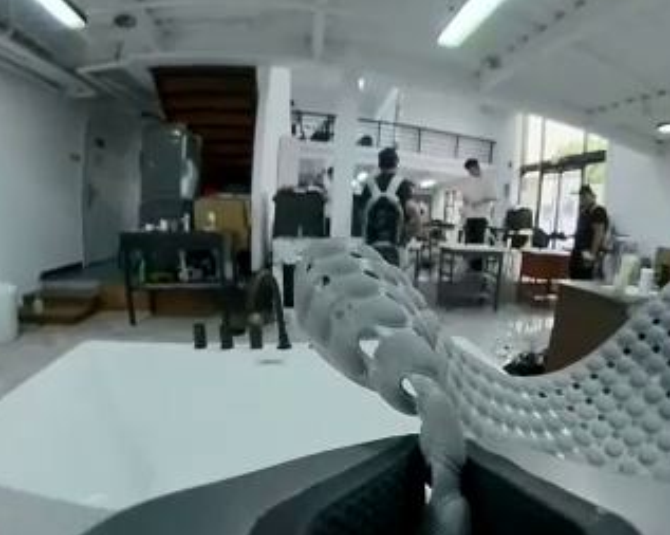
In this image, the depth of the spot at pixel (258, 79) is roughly 3.37 meters.
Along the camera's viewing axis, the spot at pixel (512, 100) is 3.26 meters out.
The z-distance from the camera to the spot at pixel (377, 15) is 2.41 meters.
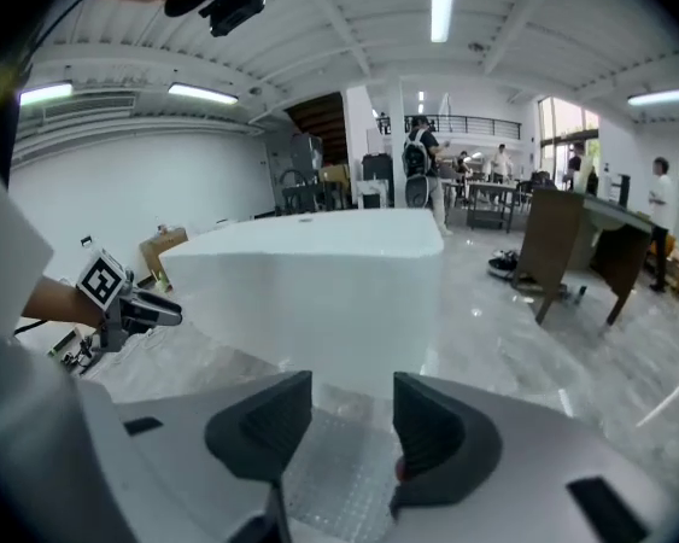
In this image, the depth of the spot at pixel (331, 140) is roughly 4.06 meters.
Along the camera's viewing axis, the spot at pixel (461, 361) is 0.64 meters out.
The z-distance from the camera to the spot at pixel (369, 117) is 3.91 meters.
